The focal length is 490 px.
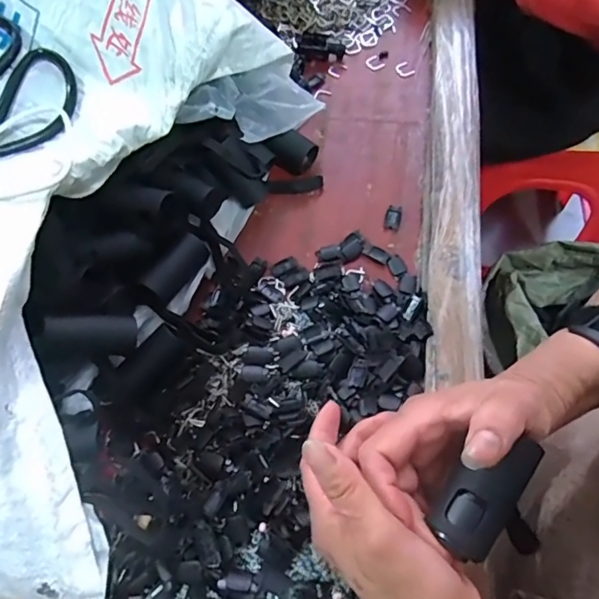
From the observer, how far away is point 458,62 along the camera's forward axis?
0.517 m

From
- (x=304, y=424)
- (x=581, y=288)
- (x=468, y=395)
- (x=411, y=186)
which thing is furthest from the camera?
(x=581, y=288)

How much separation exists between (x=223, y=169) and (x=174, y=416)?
21.2 cm

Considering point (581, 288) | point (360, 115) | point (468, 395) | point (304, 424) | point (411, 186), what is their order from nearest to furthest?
1. point (468, 395)
2. point (304, 424)
3. point (411, 186)
4. point (360, 115)
5. point (581, 288)

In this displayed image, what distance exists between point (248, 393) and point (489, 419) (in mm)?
195

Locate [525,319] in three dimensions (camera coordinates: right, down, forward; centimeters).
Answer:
(34.2, 3.0, 74.8)

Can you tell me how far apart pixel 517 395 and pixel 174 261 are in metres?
0.282

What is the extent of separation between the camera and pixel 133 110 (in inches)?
15.67

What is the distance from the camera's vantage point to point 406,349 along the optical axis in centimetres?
38.5

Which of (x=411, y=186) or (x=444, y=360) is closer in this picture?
(x=444, y=360)

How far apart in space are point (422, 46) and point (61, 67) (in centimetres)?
38.0

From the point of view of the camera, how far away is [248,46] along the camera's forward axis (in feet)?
1.357

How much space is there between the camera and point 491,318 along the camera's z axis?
2.670ft

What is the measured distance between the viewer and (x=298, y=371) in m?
0.382

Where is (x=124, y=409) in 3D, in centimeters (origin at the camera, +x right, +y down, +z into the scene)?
(-13.8, 8.7, 39.0)

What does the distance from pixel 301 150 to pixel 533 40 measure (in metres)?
0.342

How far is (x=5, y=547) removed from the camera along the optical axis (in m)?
0.259

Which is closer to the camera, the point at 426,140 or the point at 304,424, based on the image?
the point at 304,424

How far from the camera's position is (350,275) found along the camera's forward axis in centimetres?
43.1

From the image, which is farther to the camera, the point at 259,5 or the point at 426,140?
the point at 259,5

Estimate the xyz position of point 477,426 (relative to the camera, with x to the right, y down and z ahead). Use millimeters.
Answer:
(79, 56, 219)

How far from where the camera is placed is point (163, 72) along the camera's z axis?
15.55 inches

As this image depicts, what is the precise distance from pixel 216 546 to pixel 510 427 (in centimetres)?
20.9
